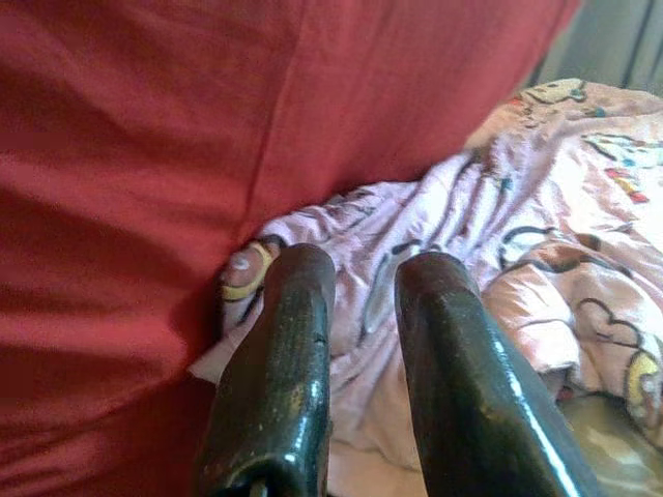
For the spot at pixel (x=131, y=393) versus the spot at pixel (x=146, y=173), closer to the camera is the spot at pixel (x=146, y=173).
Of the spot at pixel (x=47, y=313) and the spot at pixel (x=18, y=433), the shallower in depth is the spot at pixel (x=47, y=313).
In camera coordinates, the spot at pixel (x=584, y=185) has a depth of 74.0 cm.
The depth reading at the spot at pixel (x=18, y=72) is 15.6 cm.
